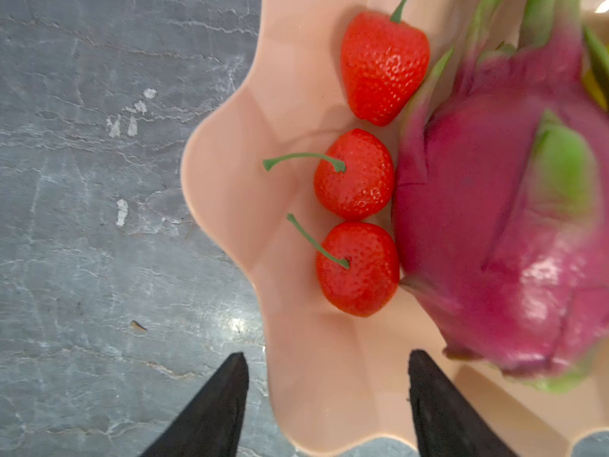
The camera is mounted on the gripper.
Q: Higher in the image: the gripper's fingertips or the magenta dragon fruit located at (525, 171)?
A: the magenta dragon fruit located at (525, 171)
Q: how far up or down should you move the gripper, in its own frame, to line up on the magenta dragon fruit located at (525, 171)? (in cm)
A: 6.6 cm up
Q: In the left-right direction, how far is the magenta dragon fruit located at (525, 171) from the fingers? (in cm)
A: 5.9 cm right
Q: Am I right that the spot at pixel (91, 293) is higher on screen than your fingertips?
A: yes
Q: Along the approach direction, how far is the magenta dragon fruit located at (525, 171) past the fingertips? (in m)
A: about 0.010 m
